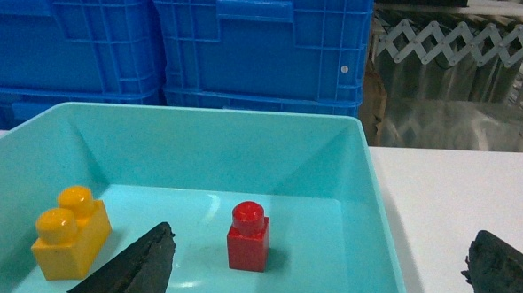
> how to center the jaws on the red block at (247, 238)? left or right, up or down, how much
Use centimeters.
left: 4.6 and down: 13.0
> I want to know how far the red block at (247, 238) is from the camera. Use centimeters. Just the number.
28.7
